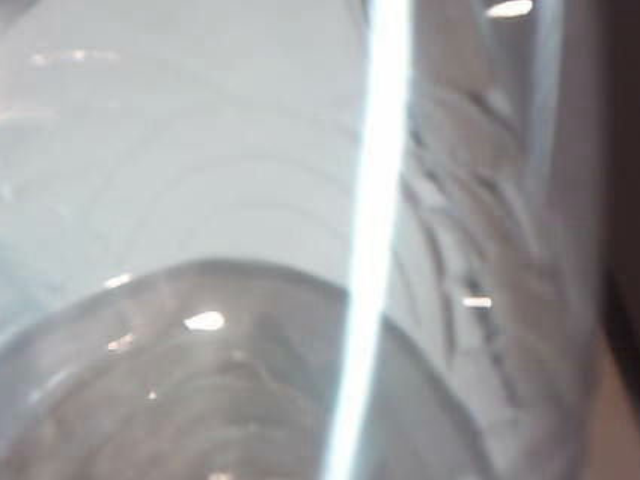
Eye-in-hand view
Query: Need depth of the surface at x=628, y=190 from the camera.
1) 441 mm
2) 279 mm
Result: 1)
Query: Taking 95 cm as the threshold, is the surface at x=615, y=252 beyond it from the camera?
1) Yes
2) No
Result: 2)
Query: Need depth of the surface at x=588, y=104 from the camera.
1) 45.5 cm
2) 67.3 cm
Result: 1)
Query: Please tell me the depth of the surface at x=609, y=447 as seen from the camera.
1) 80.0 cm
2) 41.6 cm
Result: 2)
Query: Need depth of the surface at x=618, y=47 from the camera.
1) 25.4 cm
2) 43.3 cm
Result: 2)
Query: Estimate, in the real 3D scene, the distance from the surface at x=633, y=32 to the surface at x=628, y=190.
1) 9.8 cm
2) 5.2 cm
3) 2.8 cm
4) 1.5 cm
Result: 1)
